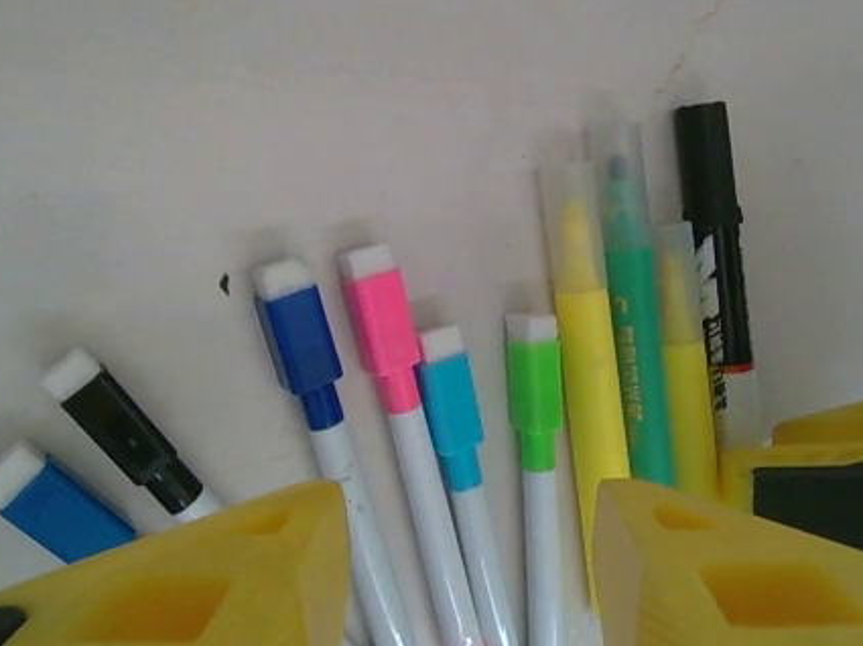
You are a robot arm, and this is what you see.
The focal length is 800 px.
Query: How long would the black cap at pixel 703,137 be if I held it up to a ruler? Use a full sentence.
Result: At full length, the black cap at pixel 703,137 measures close to 3.7 centimetres.
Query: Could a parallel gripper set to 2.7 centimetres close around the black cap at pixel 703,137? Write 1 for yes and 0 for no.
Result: 1
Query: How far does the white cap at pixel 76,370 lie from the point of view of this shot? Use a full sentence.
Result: The estimated depth of the white cap at pixel 76,370 from the camera is 16.1 centimetres.
